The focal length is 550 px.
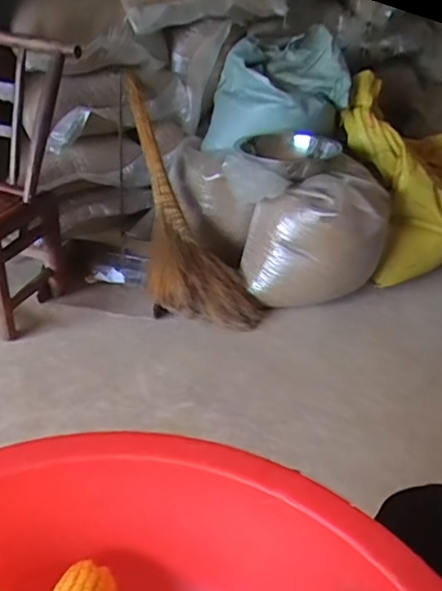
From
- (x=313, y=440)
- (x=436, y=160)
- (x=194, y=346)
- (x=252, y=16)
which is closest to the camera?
(x=313, y=440)

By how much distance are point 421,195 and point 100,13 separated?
40.42 inches

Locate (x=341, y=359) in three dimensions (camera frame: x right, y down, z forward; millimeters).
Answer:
(301, 160, 1381)

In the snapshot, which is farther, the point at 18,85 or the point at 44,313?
the point at 44,313

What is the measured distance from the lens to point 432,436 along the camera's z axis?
47.67 inches

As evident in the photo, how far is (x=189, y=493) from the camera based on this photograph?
46.3 cm

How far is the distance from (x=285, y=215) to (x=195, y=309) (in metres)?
0.33

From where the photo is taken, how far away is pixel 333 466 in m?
1.16

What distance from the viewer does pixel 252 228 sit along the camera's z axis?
151.3cm

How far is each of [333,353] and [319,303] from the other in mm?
247

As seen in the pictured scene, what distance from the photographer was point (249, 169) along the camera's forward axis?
4.584 feet

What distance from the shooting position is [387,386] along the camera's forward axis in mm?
1317

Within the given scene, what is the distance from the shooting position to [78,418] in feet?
3.81

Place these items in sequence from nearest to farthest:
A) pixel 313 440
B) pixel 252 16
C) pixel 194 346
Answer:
1. pixel 313 440
2. pixel 194 346
3. pixel 252 16

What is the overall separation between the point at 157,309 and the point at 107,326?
13.5 cm

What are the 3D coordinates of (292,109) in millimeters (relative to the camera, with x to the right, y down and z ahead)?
(191, -500, 1471)

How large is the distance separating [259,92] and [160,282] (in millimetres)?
606

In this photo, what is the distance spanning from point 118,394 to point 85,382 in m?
0.08

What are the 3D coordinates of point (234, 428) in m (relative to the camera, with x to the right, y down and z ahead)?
(0.028, 0.286, 1.186)

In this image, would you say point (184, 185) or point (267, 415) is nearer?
point (267, 415)

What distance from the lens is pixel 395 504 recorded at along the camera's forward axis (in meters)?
0.53

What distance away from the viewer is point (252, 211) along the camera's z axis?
148.4 cm

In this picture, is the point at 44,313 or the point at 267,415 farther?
the point at 44,313
